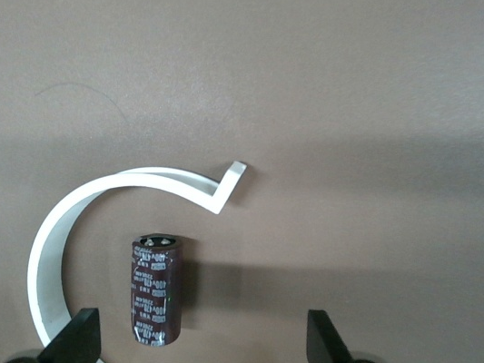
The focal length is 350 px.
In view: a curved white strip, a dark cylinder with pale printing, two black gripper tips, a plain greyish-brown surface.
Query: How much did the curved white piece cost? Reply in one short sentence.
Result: The photo can't tell me its price.
Query: How much should the claw move across and up or down to aim at the dark cylindrical electrolytic capacitor at pixel 156,289? A rough figure will do. Use a full sentence.
Result: Lining the jaws up with the dark cylindrical electrolytic capacitor at pixel 156,289 requires a translation of 3 cm left and 1 cm up.
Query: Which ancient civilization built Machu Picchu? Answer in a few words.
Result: The Inca civilization
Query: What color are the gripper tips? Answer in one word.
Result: Black
Query: Distance the end effector must still advance to draw even with the dark cylindrical electrolytic capacitor at pixel 156,289? A rough figure will do. Use a full sentence.
Result: Measured along the approach axis, the fingertips are short of the dark cylindrical electrolytic capacitor at pixel 156,289 by 4 cm.
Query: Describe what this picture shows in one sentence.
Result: A dark cylindrical capacitor with pale printing stands on a plain greyish-brown surface beside a curved white strip, with two black gripper tips at the bottom edge.
